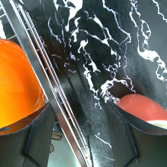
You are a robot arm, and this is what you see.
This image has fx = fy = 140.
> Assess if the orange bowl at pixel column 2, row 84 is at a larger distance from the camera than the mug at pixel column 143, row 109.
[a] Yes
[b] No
[b] No
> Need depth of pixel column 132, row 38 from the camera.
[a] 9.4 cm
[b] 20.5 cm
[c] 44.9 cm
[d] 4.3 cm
[b] 20.5 cm
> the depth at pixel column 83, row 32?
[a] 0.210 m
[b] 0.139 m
[a] 0.210 m
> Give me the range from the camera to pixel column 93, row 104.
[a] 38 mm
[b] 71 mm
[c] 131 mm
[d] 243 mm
[d] 243 mm
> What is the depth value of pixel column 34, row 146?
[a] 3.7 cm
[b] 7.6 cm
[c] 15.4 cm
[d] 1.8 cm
[b] 7.6 cm
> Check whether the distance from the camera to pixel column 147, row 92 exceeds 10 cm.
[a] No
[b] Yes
[b] Yes
